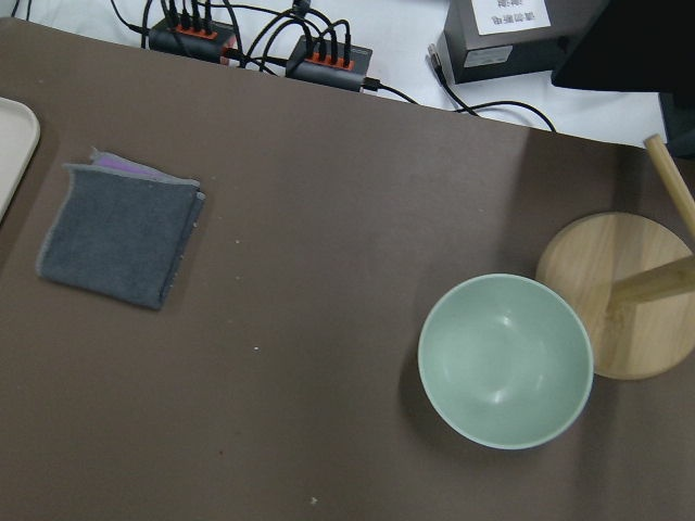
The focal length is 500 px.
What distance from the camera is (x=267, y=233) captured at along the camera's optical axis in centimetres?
47.7

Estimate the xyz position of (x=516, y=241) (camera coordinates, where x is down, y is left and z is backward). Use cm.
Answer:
(-1.6, -15.7, -47.0)

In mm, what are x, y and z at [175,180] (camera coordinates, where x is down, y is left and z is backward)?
(-75, 165, -479)

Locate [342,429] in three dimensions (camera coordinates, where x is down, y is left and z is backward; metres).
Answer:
(0.148, 0.005, -0.435)

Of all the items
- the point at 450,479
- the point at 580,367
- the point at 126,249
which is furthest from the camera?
the point at 126,249

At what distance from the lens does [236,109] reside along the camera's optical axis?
50.8cm

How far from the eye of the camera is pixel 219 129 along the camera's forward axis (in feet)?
1.650

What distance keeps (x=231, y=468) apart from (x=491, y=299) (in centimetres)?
26.4

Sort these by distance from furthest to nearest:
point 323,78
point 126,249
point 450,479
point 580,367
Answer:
point 323,78, point 126,249, point 450,479, point 580,367

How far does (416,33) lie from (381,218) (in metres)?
0.303

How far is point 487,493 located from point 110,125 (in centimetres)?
49.5

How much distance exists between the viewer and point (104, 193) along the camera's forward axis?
0.479m

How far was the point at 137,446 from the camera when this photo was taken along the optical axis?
0.435 m

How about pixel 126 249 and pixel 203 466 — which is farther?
pixel 126 249

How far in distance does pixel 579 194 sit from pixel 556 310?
13.8 cm

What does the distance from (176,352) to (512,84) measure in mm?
496

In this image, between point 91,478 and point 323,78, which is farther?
point 323,78

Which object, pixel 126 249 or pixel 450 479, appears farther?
pixel 126 249

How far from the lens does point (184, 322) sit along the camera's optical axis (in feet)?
1.506

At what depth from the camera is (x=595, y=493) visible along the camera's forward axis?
0.419 metres

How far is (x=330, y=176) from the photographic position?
48.9 cm

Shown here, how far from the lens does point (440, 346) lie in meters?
0.423

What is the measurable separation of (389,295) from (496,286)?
9.8 cm
